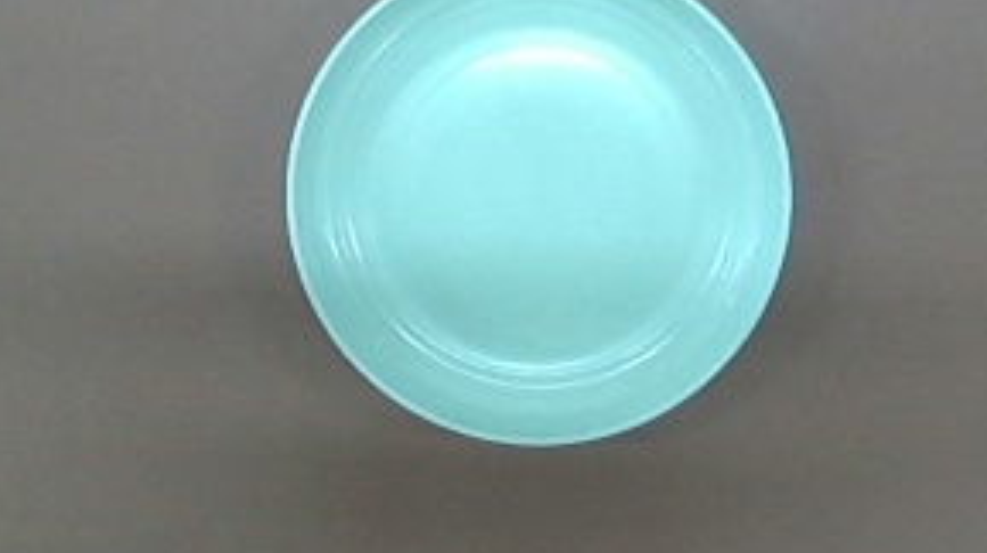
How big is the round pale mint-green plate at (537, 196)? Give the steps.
Actual size ≈ 19.7 cm
Opposite edges: (362, 19), (715, 372)
Apparent size = √((715 − 362)² + (372 − 19)²) = 499 px
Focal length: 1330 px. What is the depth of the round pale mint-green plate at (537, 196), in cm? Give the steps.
Depth = focal length × actual size / apparent size = 1330 × 19.7 / 499 = 52.5 cm
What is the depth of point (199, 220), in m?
0.548
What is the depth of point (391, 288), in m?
0.539
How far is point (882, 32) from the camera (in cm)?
53.7
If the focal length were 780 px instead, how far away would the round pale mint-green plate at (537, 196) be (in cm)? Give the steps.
Depth = focal length × actual size / apparent size = 780 × 19.7 / 499 = 30.8 cm
